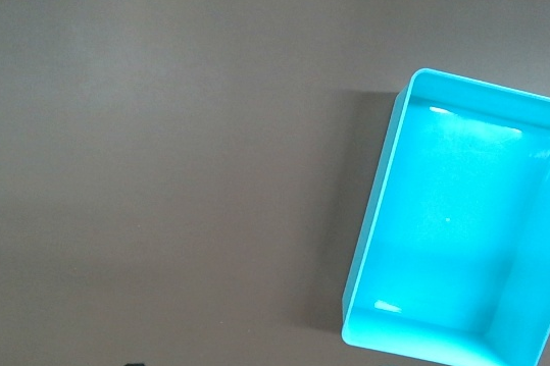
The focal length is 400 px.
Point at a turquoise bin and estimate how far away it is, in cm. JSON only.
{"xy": [494, 176], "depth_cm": 52.6}
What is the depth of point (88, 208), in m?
0.546
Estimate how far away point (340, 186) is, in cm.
53.2
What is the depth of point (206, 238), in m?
0.551
